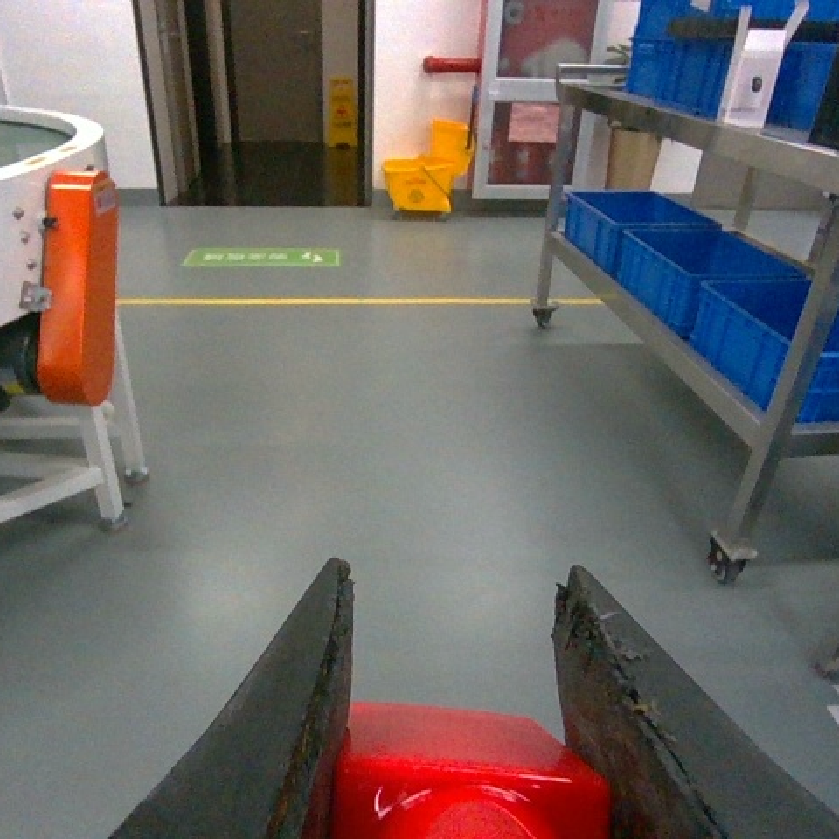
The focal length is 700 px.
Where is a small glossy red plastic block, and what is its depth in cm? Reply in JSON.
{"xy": [423, 773], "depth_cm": 7.7}
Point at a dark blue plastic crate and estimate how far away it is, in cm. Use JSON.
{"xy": [598, 219], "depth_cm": 225.0}
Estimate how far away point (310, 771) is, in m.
0.072
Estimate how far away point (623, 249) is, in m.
2.091
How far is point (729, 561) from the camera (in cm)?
153.5
